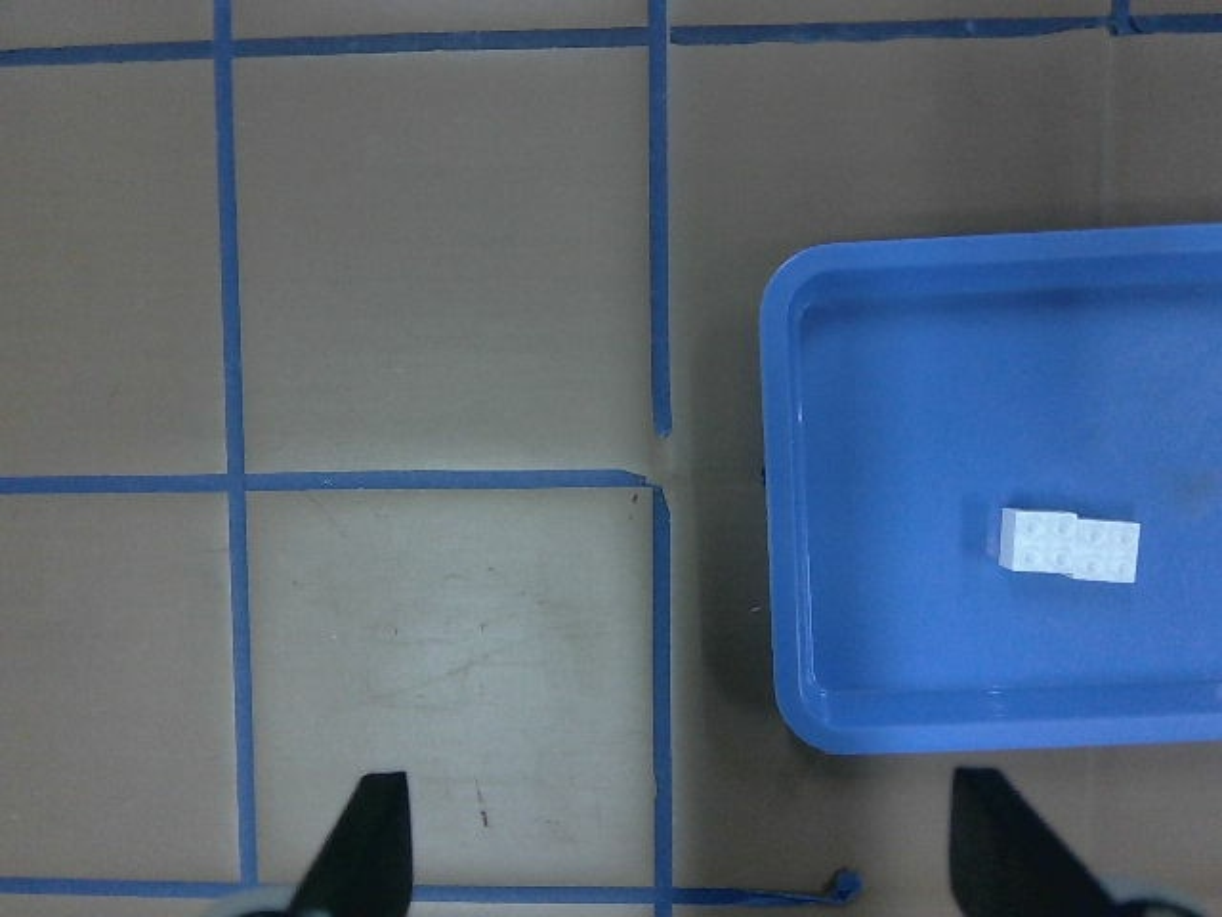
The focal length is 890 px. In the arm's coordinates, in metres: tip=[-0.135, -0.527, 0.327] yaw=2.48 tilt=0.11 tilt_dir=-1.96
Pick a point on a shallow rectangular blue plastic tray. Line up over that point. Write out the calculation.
Shallow rectangular blue plastic tray: pixel (951, 381)
Spot straight below the gripper: (661, 557)
Error right in the image ≈ 0.160 m
Error up in the image ≈ 0.094 m
Image right, in the arm's axes = (cos(yaw), sin(yaw)) = (cos(2.48), sin(2.48)) = (-0.789, 0.614)
Image up, in the arm's axes = (-sin(yaw), cos(yaw)) = (-0.614, -0.789)
Move = error right * image right + error up * image up = 0.160 * (-0.789, 0.614) + 0.094 * (-0.614, -0.789) = (-0.184, 0.024) m
Target = tip + move = (-0.135, -0.527) + (-0.184, 0.024) = (-0.319, -0.503) m
Distance to move = sqrt((-0.184)^2 + 0.024^2) = 0.186 m
Lined up already (within 0.02 m)? 0.186 >= 0.02, so no
